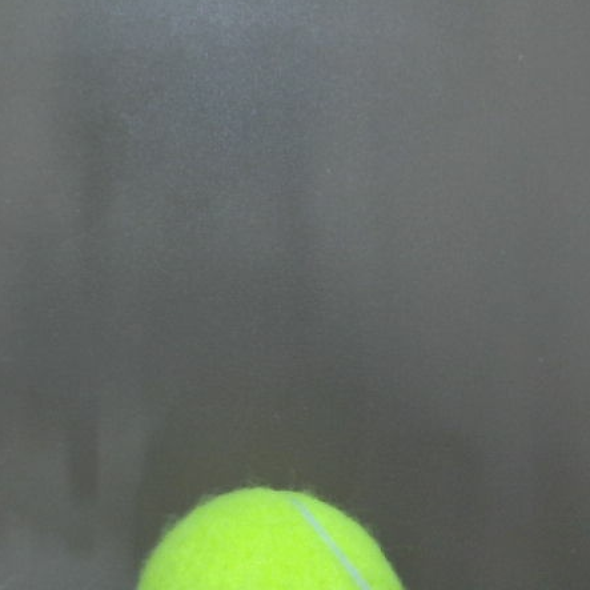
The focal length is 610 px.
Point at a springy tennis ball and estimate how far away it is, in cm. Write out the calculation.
Position in the image: (253, 537)
Opposite edges: (163, 538), (373, 538)
Apparent size = 373 - 163 = 210 px
Physical size: about 5.5 cm
Depth = focal length * physical size / apparent size = 610 * 5.5 / 210 = 16.0 cm
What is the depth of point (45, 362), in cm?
19.7
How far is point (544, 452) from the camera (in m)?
0.199
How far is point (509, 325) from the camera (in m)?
0.205
